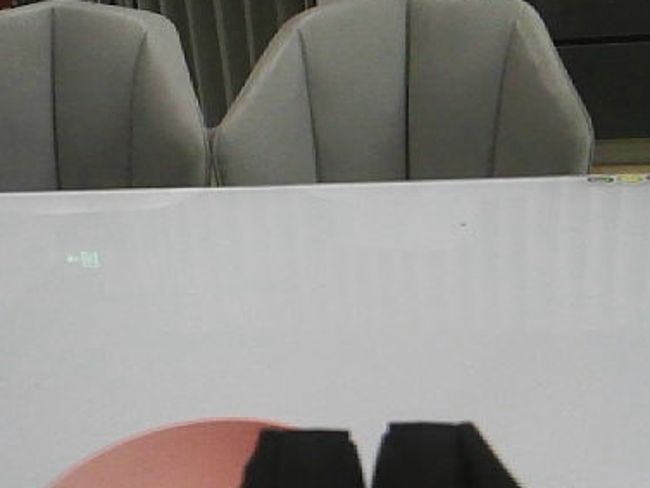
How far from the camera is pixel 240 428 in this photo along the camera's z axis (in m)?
0.39

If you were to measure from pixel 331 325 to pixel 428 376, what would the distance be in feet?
0.32

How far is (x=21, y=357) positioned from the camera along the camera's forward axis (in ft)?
1.92

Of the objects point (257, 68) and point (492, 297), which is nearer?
point (492, 297)

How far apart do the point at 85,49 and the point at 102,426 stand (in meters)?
0.83

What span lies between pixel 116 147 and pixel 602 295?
2.575 ft

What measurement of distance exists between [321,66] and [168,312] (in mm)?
616

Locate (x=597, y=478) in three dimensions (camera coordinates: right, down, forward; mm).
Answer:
(137, 118, 423)

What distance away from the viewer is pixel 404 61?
46.25 inches

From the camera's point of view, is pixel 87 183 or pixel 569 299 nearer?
pixel 569 299

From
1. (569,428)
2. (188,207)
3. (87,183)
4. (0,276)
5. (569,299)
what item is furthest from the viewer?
(87,183)

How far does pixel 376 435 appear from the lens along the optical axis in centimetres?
46.9

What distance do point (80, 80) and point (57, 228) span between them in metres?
0.45

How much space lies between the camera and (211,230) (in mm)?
793

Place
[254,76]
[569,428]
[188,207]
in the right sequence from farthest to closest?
[254,76] > [188,207] > [569,428]

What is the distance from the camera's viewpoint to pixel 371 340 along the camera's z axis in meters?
0.57

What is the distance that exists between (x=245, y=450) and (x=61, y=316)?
0.31 m

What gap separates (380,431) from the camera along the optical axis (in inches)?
18.60

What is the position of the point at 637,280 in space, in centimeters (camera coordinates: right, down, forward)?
(23.4, 2.7, 63.3)

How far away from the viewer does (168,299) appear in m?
0.66

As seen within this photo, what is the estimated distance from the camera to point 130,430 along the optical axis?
49.3 centimetres

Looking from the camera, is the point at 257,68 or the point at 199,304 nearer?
the point at 199,304

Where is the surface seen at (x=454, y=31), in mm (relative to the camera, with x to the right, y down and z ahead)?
(173, -284, 1141)
